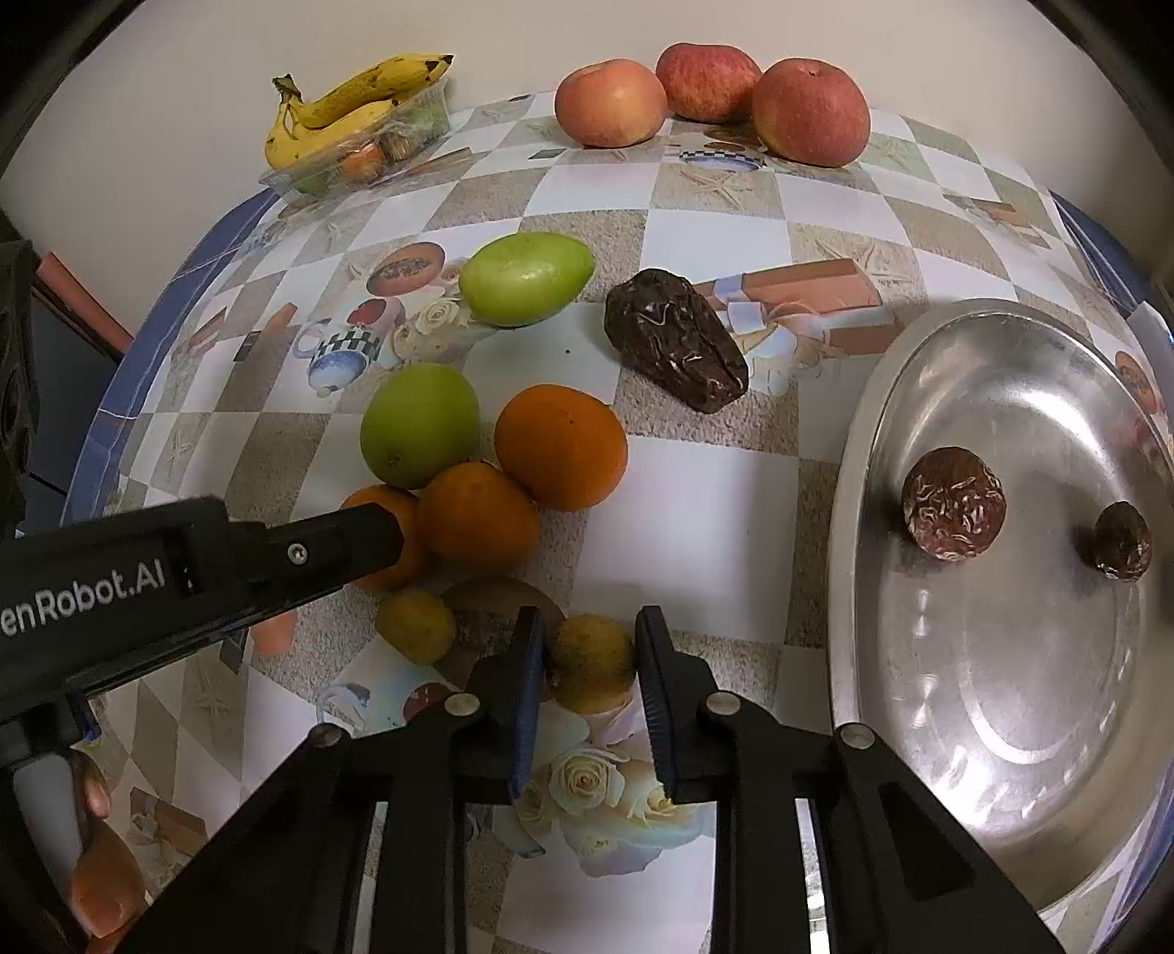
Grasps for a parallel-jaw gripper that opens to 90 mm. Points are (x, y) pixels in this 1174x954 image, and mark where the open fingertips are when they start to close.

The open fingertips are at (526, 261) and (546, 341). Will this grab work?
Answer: Yes

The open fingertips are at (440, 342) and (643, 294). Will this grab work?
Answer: No

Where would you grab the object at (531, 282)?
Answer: [[450, 329], [621, 265]]

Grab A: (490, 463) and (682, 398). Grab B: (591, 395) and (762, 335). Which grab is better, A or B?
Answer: B

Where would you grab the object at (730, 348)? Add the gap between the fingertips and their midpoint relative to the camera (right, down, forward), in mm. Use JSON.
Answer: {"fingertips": [[600, 389], [747, 327]], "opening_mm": 59, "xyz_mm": [32, -52, 148]}

